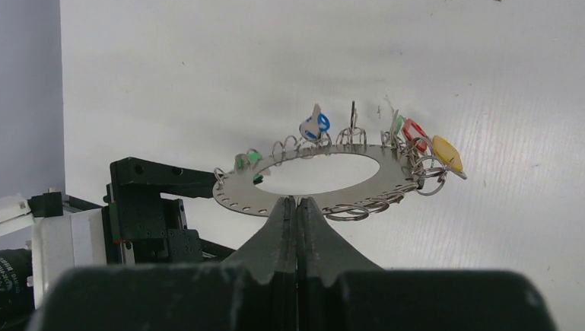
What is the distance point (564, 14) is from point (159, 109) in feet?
1.75

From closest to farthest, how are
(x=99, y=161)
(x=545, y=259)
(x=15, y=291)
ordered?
(x=15, y=291) < (x=545, y=259) < (x=99, y=161)

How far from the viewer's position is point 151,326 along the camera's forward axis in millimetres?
31

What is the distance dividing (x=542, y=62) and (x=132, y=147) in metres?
0.59

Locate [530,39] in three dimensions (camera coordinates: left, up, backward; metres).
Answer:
(-0.241, 0.127, -0.322)

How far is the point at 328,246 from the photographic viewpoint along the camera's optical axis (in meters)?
0.09

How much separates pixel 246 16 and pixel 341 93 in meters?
0.17

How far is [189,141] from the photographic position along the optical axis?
1.703 ft

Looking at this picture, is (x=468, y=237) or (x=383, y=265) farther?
(x=383, y=265)

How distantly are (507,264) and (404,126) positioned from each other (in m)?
0.19

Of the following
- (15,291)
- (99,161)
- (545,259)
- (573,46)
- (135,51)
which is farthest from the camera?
(99,161)

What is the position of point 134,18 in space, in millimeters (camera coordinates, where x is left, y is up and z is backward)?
(255, 237, -530)

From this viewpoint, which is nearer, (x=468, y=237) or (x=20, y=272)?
(x=20, y=272)

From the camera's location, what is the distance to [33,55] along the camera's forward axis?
598 millimetres

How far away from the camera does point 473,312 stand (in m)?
0.03

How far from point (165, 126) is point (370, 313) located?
55.3cm

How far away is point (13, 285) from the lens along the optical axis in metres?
0.22

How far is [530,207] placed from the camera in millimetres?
345

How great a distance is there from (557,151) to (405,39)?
197 mm

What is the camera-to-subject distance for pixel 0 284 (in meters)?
0.21

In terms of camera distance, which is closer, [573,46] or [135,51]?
[573,46]

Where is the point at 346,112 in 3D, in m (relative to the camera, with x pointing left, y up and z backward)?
(-0.068, 0.067, -0.410)

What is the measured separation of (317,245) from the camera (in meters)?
0.09
